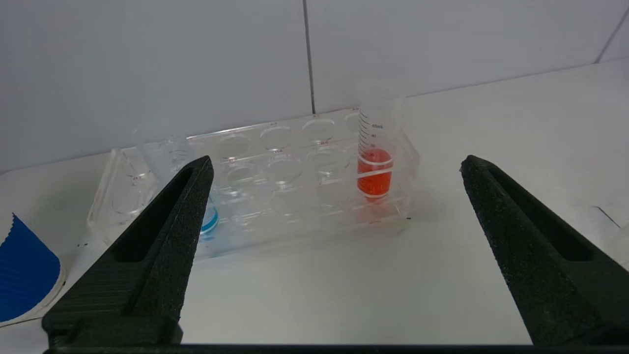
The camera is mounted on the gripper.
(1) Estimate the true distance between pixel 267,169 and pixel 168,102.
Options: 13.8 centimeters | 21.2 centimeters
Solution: 13.8 centimeters
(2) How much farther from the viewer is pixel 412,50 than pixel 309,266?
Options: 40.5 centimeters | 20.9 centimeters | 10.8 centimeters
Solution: 10.8 centimeters
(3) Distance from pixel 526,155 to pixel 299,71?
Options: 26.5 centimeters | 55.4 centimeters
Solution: 26.5 centimeters
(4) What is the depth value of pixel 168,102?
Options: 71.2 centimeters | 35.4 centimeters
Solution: 35.4 centimeters
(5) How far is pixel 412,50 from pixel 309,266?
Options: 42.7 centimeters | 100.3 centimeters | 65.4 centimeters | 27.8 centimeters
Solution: 27.8 centimeters
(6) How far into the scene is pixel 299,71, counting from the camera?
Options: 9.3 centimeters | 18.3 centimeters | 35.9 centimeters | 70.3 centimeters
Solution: 35.9 centimeters
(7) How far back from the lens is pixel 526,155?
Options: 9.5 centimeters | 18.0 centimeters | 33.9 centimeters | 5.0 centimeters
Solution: 33.9 centimeters
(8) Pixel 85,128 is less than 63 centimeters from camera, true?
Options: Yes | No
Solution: Yes
